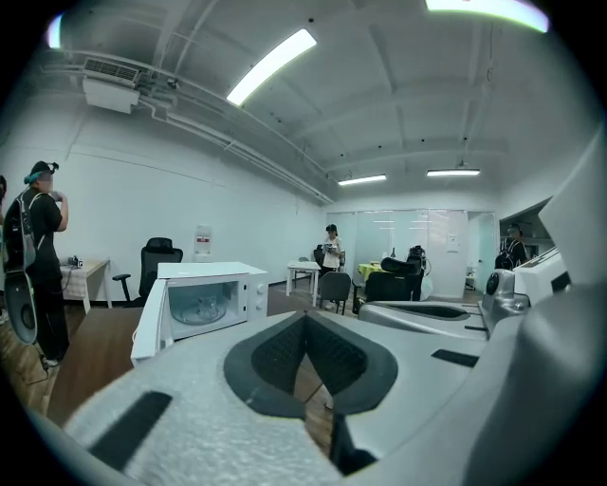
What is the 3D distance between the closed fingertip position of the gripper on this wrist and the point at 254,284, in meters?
0.559

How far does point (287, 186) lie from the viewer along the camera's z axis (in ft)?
12.385

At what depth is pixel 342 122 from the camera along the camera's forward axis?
8.095ft

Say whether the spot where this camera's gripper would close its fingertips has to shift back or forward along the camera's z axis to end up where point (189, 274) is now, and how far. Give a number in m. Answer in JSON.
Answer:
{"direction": "forward", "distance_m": 0.321}

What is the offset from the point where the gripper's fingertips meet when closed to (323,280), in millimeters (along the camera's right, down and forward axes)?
(255, 463, 1725)

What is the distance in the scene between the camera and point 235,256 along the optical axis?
2686mm

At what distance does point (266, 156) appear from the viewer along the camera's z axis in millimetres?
2833

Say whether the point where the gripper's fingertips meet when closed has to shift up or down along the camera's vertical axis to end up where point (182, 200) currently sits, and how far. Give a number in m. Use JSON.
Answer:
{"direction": "up", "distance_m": 0.707}

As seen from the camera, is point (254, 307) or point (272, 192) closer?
point (254, 307)

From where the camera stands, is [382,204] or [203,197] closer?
[203,197]

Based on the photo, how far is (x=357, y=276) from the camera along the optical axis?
425.2cm

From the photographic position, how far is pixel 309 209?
15.125 ft

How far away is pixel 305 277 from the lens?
14.986 ft

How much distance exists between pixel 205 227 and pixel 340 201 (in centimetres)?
410.5

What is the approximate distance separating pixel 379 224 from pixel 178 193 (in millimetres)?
4809

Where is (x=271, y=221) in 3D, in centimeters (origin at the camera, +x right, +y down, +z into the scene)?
(-77.9, -47.8, 339.2)

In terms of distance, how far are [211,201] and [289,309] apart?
2388mm

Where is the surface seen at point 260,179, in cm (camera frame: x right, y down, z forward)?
(-99.6, -140.9, 305.2)

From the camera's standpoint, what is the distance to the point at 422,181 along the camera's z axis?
328.5 centimetres

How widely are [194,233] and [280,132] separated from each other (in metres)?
2.801

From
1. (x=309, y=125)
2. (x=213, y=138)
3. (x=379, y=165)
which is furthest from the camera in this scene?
(x=379, y=165)

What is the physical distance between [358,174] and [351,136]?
1.634 metres

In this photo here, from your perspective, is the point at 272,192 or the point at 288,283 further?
the point at 272,192

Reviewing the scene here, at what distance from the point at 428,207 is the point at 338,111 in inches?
132.99

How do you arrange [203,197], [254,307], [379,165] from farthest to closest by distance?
[379,165], [203,197], [254,307]

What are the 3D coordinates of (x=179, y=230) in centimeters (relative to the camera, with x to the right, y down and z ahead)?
(-196.8, -17.7, 184.8)

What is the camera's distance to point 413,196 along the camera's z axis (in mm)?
3459
